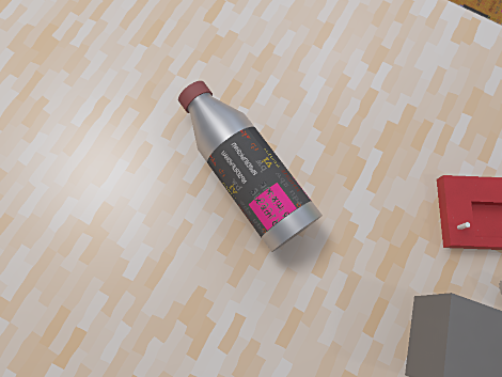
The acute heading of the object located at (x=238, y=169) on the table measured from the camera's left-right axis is 54 degrees.
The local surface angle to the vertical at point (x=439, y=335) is 0 degrees.
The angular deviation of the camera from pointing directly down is 17 degrees.
